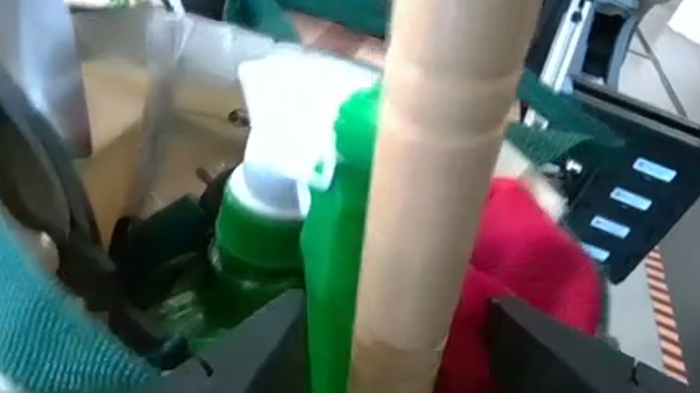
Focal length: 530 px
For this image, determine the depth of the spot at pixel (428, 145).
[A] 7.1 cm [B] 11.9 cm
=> [A]
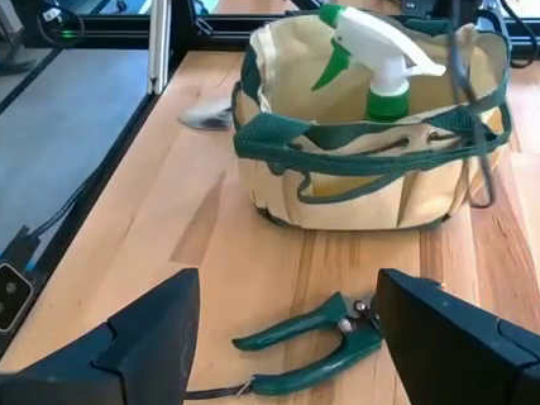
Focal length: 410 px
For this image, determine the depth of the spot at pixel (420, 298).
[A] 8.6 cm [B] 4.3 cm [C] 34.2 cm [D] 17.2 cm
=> [A]
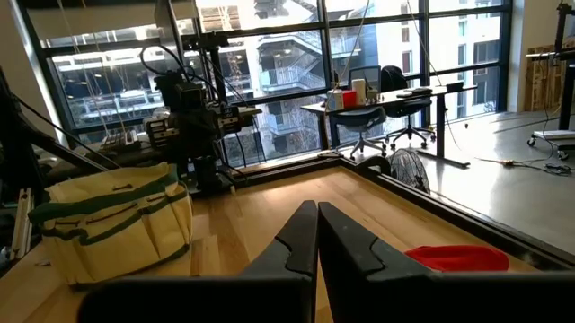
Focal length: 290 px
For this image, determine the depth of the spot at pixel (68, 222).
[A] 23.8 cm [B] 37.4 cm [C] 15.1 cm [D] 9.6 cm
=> [B]
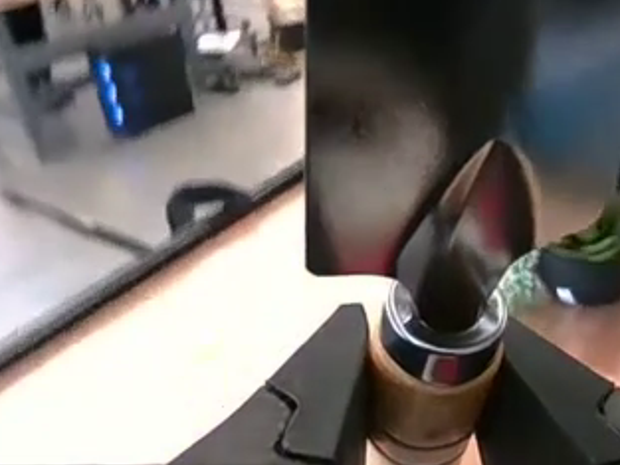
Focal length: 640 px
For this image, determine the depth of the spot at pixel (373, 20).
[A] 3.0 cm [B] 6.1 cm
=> [B]
